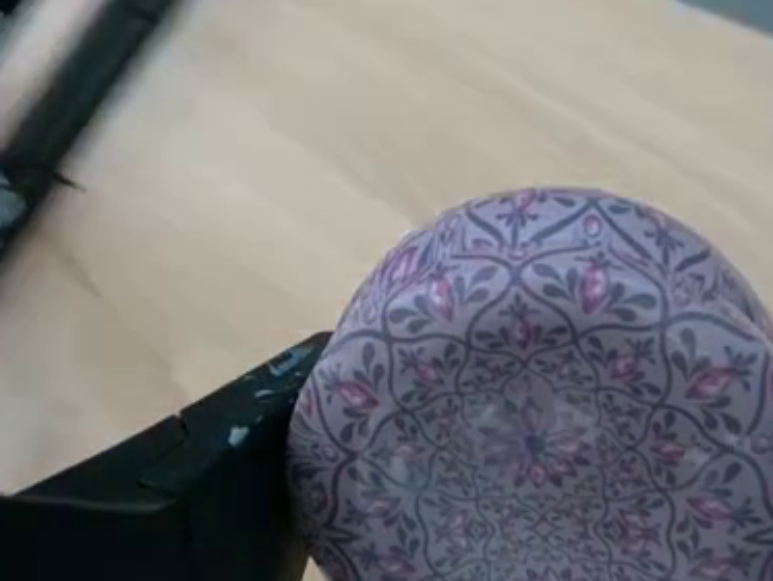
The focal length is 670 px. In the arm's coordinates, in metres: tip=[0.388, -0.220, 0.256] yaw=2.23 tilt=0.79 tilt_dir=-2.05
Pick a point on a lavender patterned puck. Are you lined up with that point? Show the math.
Lavender patterned puck: pixel (558, 449)
Where the gripper would land if it went straight down: (536, 356)
Gap right in the picture ~ 0.011 m
Gap up in the picture ~ -0.016 m
Picture right, in the arm's axes = (cos(yaw), sin(yaw)) = (cos(2.23), sin(2.23)) = (-0.612, 0.790)
Picture up, in the arm's axes = (-sin(yaw), cos(yaw)) = (-0.790, -0.612)
Move = gap right * picture right + gap up * picture up = 0.011 * (-0.612, 0.790) + (-0.016) * (-0.790, -0.612) = (0.006, 0.018) m
Goal = tip + move = (0.388, -0.220) + (0.006, 0.018) = (0.394, -0.202) m
Length of the move = sqrt(0.006**2 + 0.018**2) = 0.019 m
Lined up (within 0.02 m)? 0.019 < 0.02, so yes
